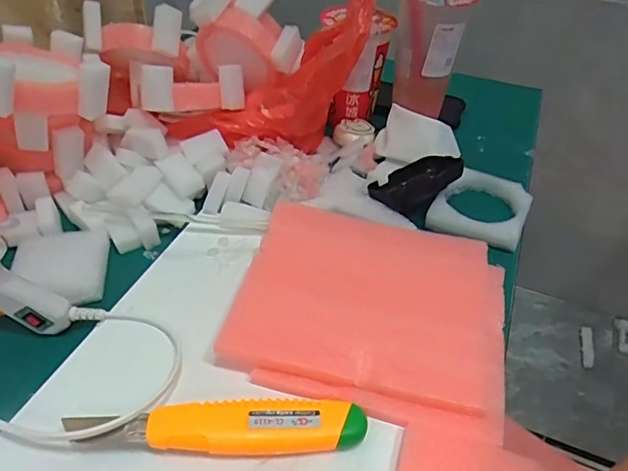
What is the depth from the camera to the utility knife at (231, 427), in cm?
33.3
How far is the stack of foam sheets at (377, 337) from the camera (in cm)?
41.8
